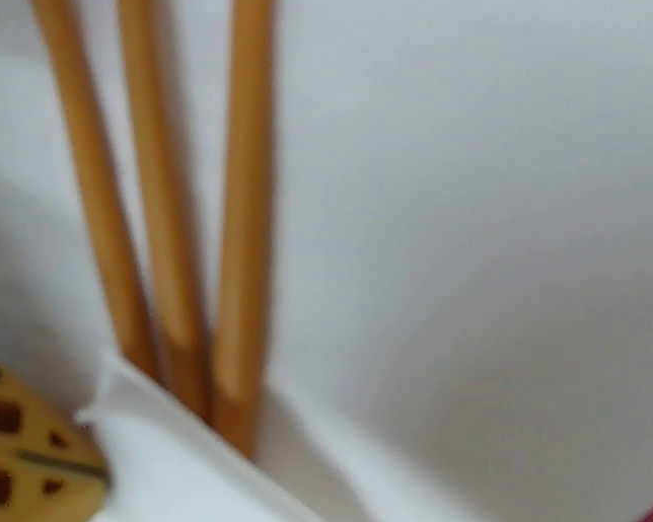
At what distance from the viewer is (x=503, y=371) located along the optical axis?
0.103 meters

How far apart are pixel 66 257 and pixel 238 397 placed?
55 mm

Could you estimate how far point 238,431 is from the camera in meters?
0.126

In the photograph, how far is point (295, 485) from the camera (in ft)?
0.419

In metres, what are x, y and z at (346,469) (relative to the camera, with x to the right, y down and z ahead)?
(0.005, 0.039, 0.122)

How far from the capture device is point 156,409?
0.135m

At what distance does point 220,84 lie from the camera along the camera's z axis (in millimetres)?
117

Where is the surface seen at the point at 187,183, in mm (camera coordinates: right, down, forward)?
(-26, -14, 124)

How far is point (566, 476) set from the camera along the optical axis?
0.330 feet

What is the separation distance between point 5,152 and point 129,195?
0.045m

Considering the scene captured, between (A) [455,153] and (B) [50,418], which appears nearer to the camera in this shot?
(A) [455,153]

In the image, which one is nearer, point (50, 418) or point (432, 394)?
point (432, 394)

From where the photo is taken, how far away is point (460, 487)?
0.111 metres

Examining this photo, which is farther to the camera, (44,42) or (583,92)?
(44,42)

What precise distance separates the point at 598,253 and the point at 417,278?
3.0 centimetres

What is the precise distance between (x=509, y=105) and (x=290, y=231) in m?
0.044

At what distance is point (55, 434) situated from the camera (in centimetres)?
14.7

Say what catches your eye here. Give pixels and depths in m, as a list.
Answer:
- paper napkin (504,200): 0.098 m
- fork (68,50): 0.126 m
